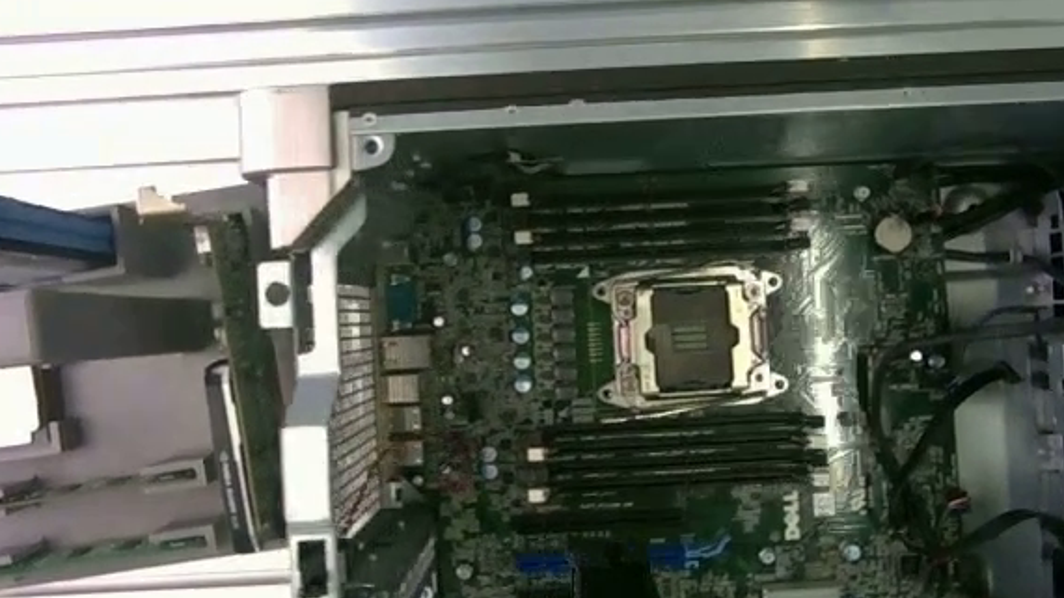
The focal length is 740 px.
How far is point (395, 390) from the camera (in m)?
0.374
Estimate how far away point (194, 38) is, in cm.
42.9
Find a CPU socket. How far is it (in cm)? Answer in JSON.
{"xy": [690, 326], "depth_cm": 39.9}
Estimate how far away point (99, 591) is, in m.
0.417
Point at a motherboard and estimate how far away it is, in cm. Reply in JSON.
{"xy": [619, 354], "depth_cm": 39.7}
